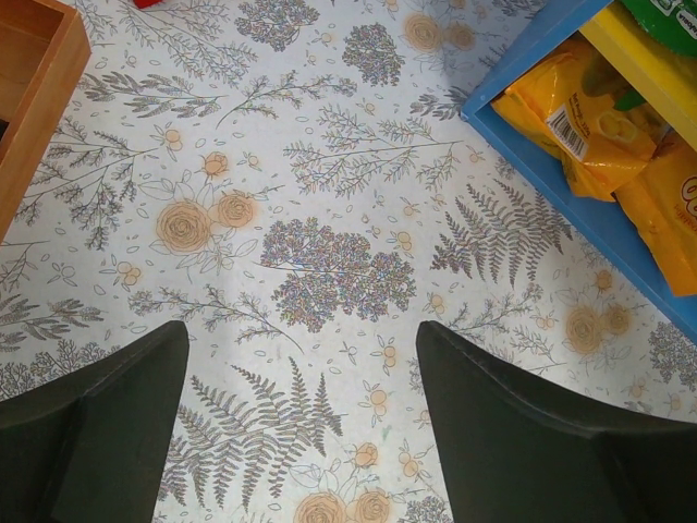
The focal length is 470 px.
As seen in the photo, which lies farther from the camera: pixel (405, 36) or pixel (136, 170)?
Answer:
pixel (405, 36)
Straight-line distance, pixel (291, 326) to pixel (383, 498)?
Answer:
0.148 metres
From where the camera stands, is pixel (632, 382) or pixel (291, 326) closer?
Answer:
pixel (291, 326)
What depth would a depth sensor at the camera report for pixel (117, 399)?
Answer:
0.090 metres
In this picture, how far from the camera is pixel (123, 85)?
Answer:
0.342 metres
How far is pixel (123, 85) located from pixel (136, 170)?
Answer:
0.068 metres
